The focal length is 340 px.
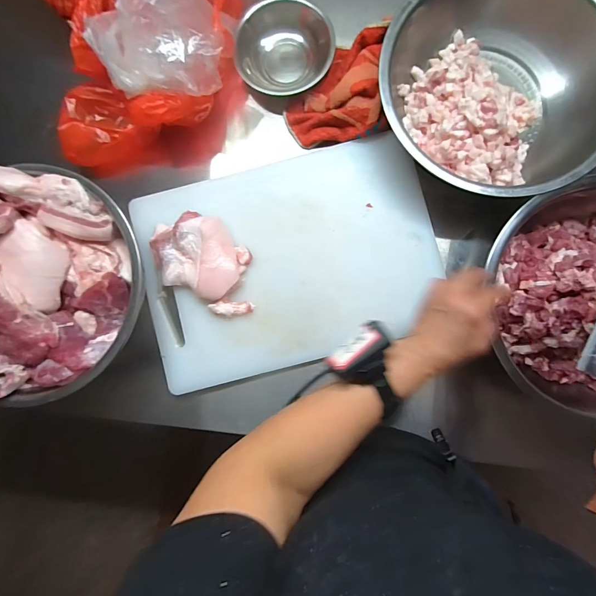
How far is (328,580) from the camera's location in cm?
18.1

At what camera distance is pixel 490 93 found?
1.456 feet

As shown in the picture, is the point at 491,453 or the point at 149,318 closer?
the point at 149,318

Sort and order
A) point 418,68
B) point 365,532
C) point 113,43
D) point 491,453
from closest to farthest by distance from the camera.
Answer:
point 365,532 → point 113,43 → point 418,68 → point 491,453

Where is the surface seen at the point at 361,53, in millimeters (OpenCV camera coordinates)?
(105, -400, 532)

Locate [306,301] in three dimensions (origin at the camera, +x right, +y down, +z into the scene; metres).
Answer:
(0.016, 0.004, 0.556)

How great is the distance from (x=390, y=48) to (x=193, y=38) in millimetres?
270

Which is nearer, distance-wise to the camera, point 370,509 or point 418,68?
point 370,509

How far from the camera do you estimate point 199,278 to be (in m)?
0.537

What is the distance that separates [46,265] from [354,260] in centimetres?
45.1

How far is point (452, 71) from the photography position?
0.471 meters

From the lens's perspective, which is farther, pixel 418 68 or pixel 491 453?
pixel 491 453

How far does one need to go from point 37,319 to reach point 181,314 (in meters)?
0.186

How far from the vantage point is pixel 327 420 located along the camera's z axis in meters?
0.337

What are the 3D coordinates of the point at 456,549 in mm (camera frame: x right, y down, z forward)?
(91, 143, 194)

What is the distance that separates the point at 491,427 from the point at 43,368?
818 mm

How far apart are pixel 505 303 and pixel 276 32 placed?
55.7 cm

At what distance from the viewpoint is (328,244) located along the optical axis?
1.796ft

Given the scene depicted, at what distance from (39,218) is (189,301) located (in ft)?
0.766

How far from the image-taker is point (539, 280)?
0.449 m

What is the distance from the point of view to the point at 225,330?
0.561 meters

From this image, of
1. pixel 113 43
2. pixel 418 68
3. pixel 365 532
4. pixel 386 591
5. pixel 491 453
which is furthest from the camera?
pixel 491 453

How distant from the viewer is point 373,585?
0.579ft
